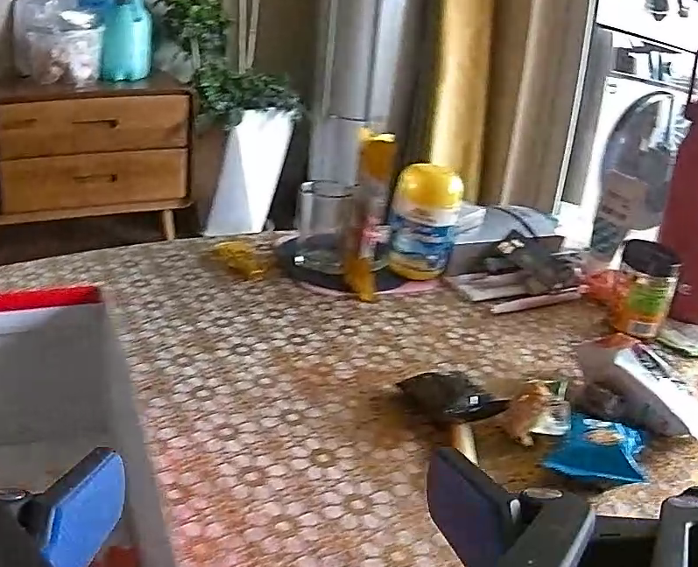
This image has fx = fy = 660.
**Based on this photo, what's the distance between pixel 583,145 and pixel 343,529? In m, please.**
1.63

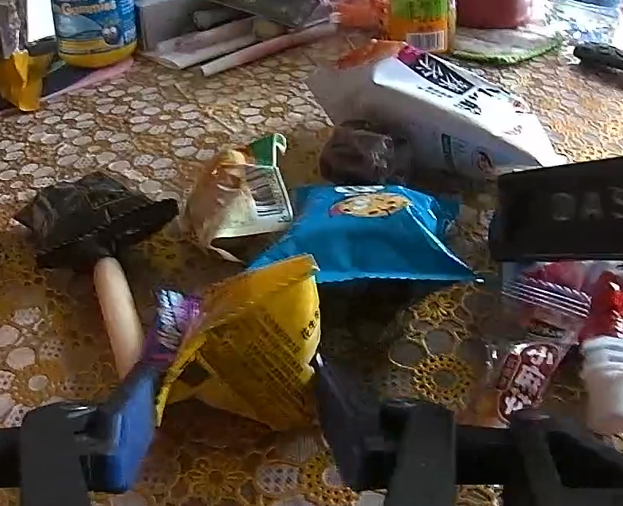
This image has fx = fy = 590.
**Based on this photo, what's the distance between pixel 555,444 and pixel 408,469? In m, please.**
0.03

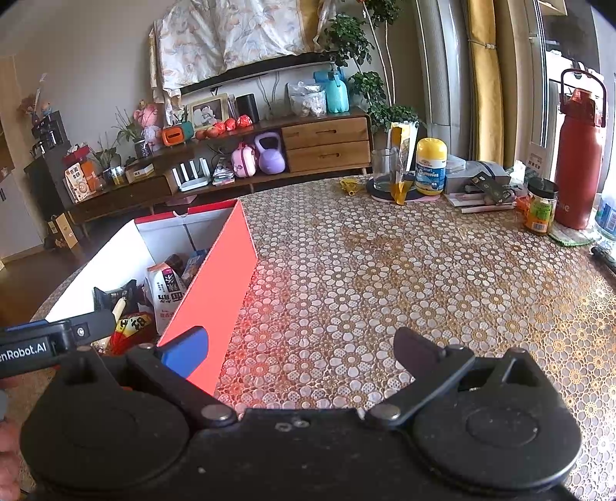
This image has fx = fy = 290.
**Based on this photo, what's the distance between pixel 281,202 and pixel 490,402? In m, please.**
0.59

